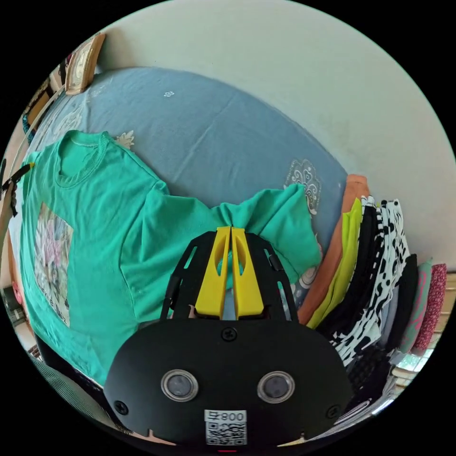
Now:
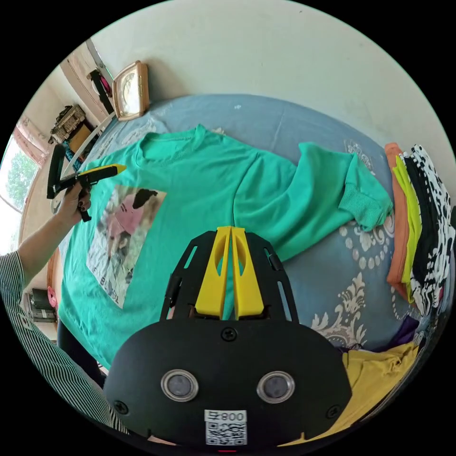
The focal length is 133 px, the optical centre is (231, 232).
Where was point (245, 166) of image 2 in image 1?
[138, 204]
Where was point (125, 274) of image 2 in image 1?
[64, 301]
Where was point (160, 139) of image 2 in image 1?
[76, 142]
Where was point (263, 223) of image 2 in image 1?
[148, 283]
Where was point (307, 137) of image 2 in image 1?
[237, 155]
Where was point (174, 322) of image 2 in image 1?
on the gripper
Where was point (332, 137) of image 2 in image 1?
[277, 155]
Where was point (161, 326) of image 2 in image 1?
on the gripper
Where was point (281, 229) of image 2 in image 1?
[162, 293]
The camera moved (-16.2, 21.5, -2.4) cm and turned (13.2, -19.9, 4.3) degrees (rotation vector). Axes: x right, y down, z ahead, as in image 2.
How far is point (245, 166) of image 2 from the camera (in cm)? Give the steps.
Same point in image 1: (138, 204)
Lens distortion: too large to triangulate
Estimated depth ≈ 36.6 cm
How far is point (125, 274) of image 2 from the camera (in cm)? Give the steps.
Same point in image 1: (64, 301)
Lens distortion: too large to triangulate
Estimated depth ≈ 32.8 cm
